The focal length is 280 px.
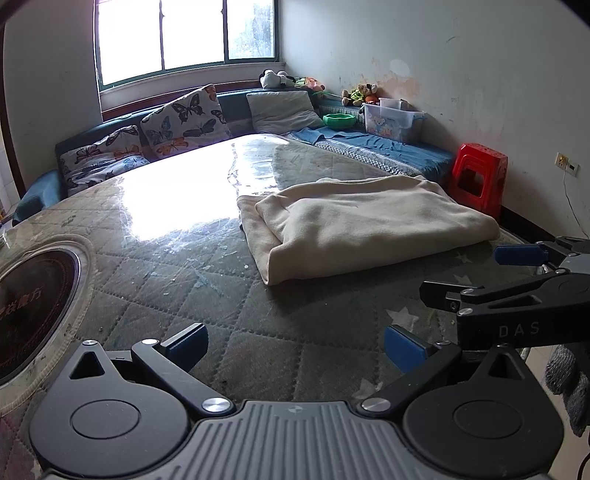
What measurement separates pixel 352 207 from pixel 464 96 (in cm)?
186.9

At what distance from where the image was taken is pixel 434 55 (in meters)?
1.37

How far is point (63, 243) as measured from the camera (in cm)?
29.3

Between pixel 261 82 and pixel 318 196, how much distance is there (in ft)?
7.74

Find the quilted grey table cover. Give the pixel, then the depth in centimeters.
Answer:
(221,302), 21.6 centimeters

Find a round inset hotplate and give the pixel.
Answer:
(34,309)

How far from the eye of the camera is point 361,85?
191.4 cm

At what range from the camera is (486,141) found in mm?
1399

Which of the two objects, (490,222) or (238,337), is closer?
(238,337)

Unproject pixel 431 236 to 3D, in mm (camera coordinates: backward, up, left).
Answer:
(-242, 22, -131)

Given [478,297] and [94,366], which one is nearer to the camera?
[94,366]

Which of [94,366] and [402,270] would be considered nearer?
[94,366]

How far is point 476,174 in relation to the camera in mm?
1412

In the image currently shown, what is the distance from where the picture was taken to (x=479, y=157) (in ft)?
4.04

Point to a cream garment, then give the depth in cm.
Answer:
(361, 224), 25.5 cm

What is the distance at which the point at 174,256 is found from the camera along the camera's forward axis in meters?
0.26

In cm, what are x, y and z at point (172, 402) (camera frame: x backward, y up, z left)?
(-5.9, -3.7, 3.2)

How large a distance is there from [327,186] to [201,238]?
0.531 feet

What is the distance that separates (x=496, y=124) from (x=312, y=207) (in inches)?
72.75

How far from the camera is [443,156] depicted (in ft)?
5.07
